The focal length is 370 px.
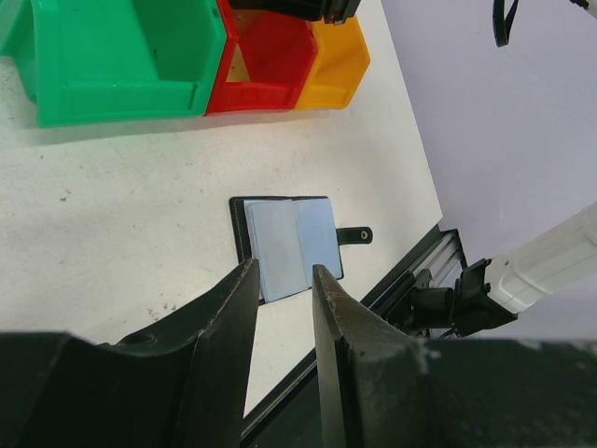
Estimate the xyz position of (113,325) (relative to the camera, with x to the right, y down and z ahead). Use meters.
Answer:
(-0.122, 0.065, 0.243)

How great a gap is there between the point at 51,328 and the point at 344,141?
0.41 meters

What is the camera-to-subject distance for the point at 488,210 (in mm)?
758

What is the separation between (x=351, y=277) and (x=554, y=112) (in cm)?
50.7

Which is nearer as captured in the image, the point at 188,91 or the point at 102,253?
the point at 102,253

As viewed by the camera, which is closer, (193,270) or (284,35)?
(193,270)

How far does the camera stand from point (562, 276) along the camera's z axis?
0.41m

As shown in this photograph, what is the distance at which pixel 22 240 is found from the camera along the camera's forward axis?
8.35 inches

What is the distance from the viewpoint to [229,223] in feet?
1.10

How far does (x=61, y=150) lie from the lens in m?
0.24

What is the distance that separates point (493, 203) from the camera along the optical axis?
74.9cm

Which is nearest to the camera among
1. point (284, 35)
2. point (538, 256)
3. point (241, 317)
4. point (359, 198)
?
point (241, 317)

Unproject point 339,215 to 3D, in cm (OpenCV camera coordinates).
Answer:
(5.5, -1.7, 47.7)

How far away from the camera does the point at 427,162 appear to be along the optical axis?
0.80 m

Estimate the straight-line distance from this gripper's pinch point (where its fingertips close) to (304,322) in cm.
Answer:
25.6

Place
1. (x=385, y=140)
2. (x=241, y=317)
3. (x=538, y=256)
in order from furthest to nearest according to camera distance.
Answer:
1. (x=385, y=140)
2. (x=538, y=256)
3. (x=241, y=317)

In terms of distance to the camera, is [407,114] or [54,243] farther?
[407,114]

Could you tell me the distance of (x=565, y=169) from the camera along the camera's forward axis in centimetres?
66.4

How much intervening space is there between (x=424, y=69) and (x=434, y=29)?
0.07 m

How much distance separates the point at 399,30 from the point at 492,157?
0.32 meters

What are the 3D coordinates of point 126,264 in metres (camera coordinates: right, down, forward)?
(-0.119, 0.026, 0.256)

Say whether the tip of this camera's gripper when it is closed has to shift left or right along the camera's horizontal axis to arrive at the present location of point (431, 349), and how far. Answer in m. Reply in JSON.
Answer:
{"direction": "right", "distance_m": 0.017}

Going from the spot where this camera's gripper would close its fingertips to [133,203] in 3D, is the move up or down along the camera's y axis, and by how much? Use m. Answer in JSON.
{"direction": "up", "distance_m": 0.036}

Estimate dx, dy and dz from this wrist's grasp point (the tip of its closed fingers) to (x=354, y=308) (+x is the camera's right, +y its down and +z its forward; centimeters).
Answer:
(2.0, 0.4, -5.4)

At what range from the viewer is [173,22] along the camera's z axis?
0.886 ft

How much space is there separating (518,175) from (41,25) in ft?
2.53

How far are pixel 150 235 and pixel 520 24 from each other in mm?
724
